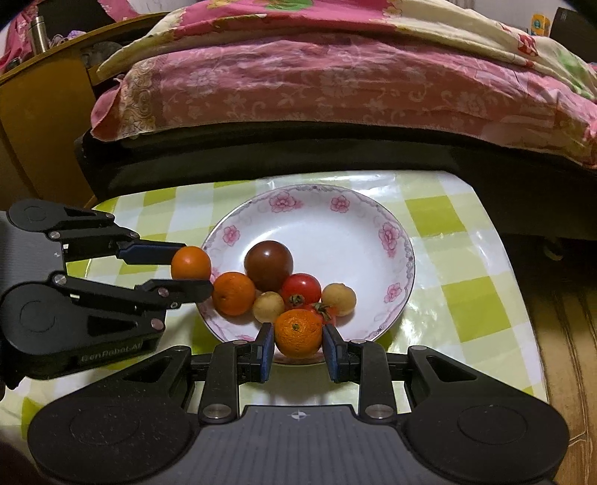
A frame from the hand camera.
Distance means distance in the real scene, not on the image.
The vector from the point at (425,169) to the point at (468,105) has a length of 10.5 cm.
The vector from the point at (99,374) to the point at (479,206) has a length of 44.2 cm.
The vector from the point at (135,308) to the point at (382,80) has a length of 31.3 cm.
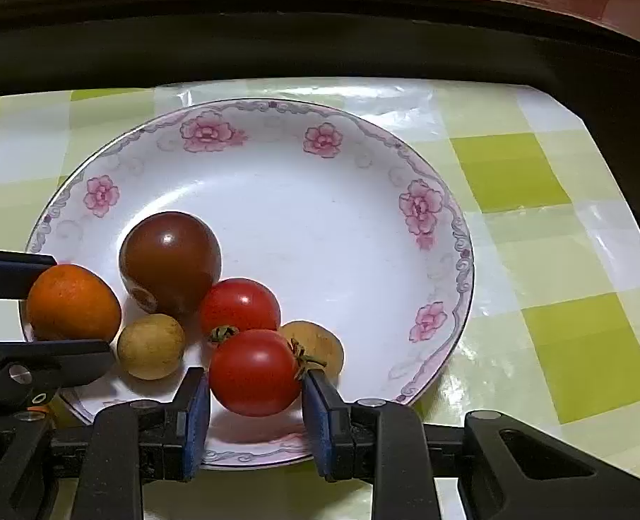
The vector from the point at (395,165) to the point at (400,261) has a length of 4.6 cm.
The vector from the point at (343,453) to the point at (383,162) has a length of 16.5 cm.
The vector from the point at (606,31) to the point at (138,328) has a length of 33.9 cm.
